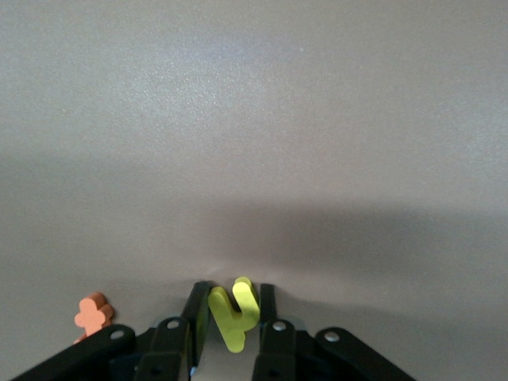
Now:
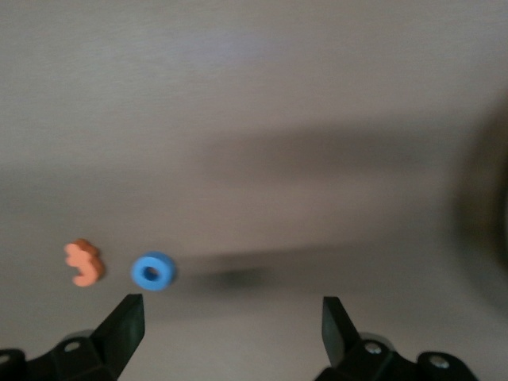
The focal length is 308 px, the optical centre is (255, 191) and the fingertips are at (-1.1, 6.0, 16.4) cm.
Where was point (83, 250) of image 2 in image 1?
[99, 309]
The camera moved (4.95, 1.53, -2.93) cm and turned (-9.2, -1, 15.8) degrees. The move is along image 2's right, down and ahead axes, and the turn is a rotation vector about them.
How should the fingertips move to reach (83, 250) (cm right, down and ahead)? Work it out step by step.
Match in image 1: (99, 309)
Lens distortion: small
With the camera's turn undone = (99, 309) rotated by (9.2, 1, -15.8) degrees = (143, 289)
Shift in x = 143 - 83 = 60 px
Pixels from centre = 143 - 255 = -112 px
Depth = (focal length * move right - pixels from centre * move ahead) / shift = (308 * 4.95 - (-112) * (-2.93)) / 60 = (1524.6 - 328.16) / 60 = 1196.44 / 60 = 19.9 cm
Right of the camera = (x - centre x) * depth / focal length = (83 - 255) * 19.9 / 308 = -11.1 cm
Down from the camera = (y - centre y) * depth / focal length = (250 - 191) * 19.9 / 308 = 3.8 cm
Offset = (right, down, depth) - fingertips = (-11.1, 3.8, 19.9) - (-1.1, 6.0, 16.4) = (-10.0, -2.2, 3.5) cm
Between the fingers? no
